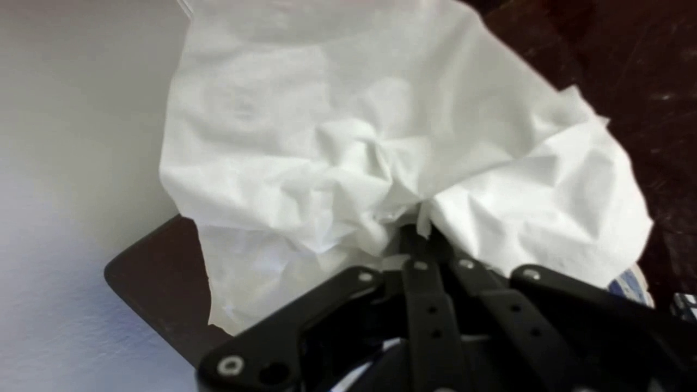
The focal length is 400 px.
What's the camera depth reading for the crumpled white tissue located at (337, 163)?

About 0.150 meters

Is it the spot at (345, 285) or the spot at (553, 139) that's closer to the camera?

The spot at (345, 285)

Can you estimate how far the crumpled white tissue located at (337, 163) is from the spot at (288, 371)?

About 0.082 meters

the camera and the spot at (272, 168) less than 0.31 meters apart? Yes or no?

Yes

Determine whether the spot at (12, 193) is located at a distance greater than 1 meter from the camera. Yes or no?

No

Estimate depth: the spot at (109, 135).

About 0.766 meters

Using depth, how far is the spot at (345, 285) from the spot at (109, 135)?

About 0.811 meters

